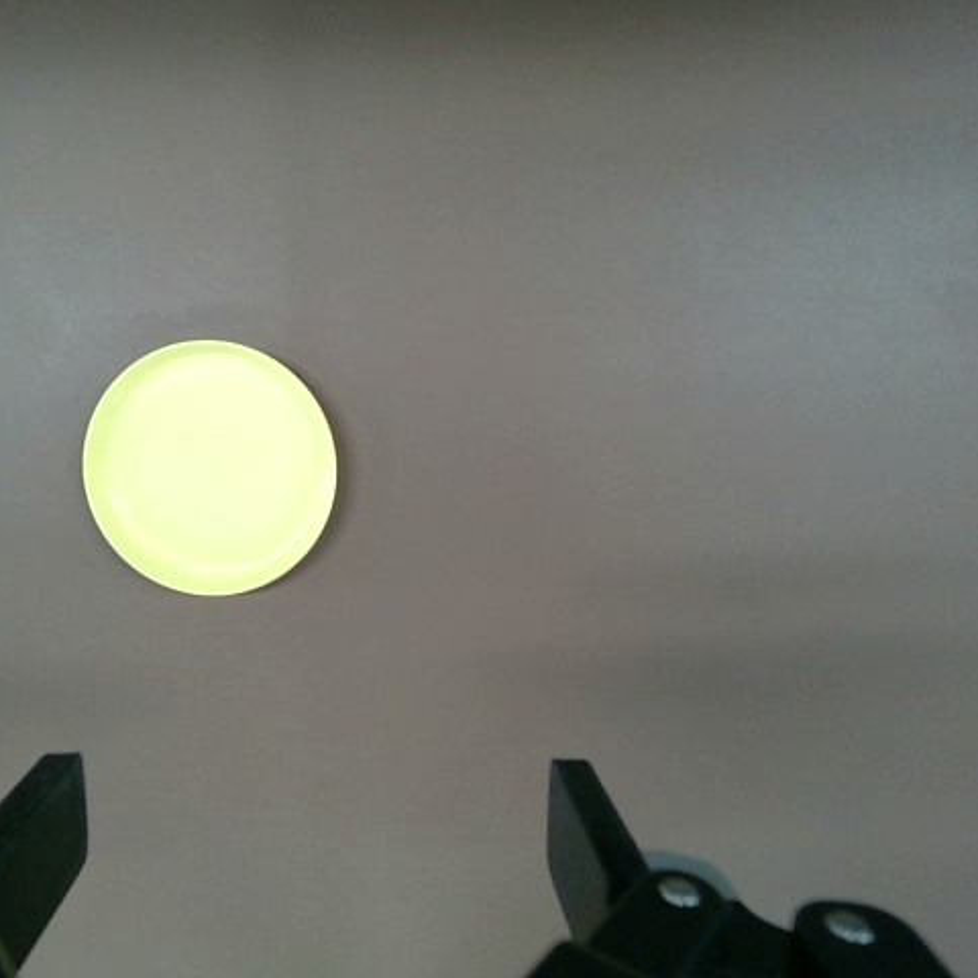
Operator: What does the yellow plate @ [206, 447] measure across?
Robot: 0.182 m
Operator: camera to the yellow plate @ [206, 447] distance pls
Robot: 0.578 m
